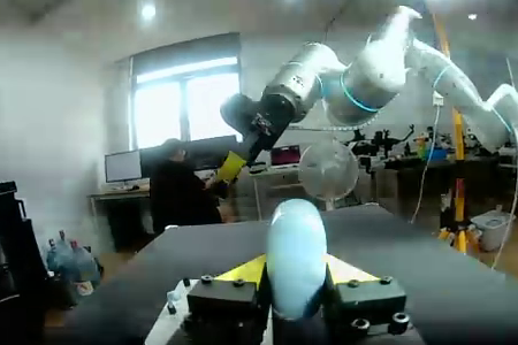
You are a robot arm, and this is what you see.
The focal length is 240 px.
What would you say the width of the rounded case is?

2.5 cm

Guess how far the rounded case is from the lens.

9.3 cm

